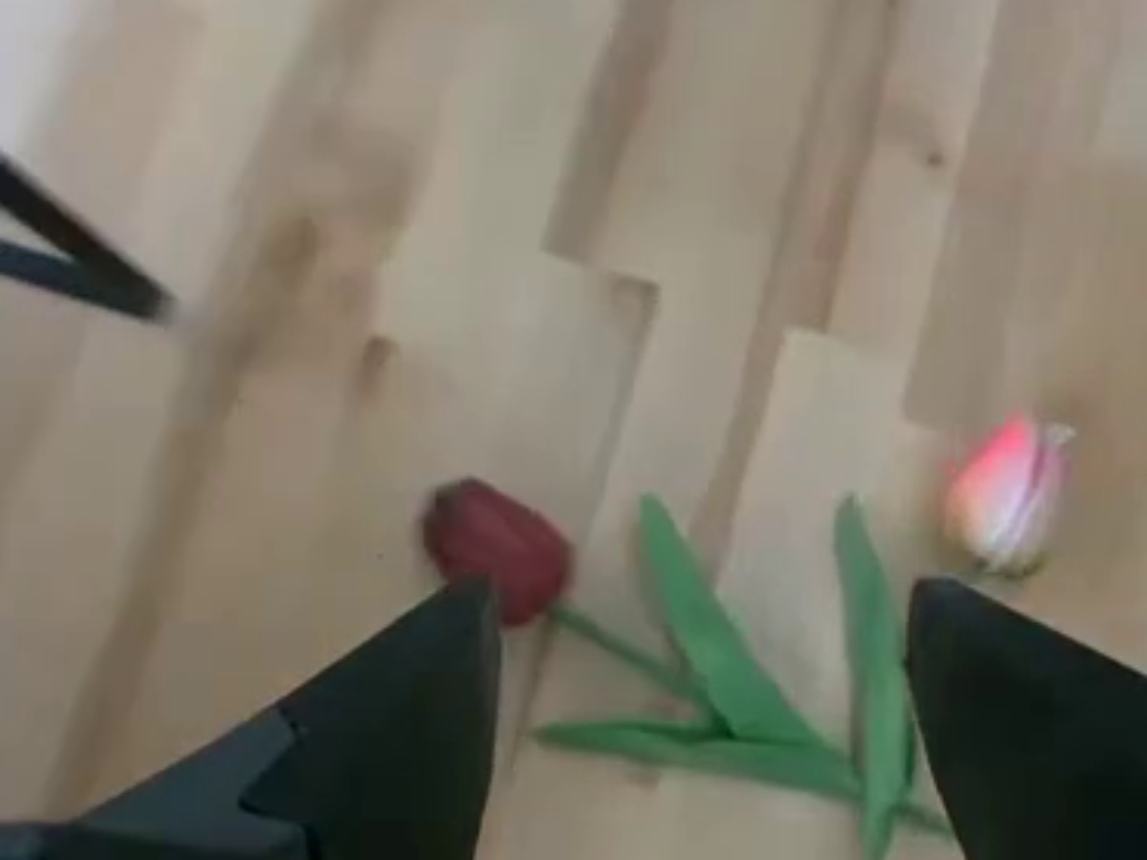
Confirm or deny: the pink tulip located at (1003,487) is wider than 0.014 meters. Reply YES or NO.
YES
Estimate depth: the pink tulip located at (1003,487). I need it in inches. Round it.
The range from the camera to the pink tulip located at (1003,487) is 12 inches.
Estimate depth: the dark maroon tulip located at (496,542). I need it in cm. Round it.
From where the picture was taken, the dark maroon tulip located at (496,542) is about 29 centimeters away.
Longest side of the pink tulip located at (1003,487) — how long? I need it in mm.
The physical length of the pink tulip located at (1003,487) comes to roughly 49 millimeters.
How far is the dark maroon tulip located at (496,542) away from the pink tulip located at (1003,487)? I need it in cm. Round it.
Measured point to point, the dark maroon tulip located at (496,542) and the pink tulip located at (1003,487) are 15 centimeters apart.
